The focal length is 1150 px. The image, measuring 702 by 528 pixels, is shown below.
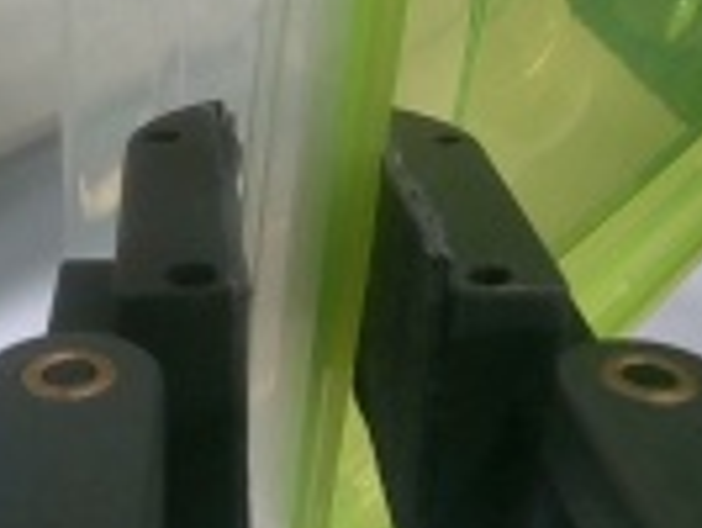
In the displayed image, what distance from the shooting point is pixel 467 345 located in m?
0.083

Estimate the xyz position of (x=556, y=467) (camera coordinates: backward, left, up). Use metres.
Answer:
(-0.077, -0.013, -0.013)

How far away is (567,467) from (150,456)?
0.087ft

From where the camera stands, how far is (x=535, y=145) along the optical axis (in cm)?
19.6

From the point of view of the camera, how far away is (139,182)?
96mm

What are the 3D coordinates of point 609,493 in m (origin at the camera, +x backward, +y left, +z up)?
(-0.069, -0.015, -0.013)

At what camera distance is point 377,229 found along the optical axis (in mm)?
101

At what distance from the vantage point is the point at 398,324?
9.2 centimetres

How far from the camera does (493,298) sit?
3.22 inches

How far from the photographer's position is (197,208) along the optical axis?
0.092 m

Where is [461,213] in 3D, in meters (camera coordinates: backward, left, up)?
(-0.092, -0.008, 0.004)

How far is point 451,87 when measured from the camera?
177 mm

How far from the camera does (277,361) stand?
0.345 feet

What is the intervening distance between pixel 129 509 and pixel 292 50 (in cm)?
4.8
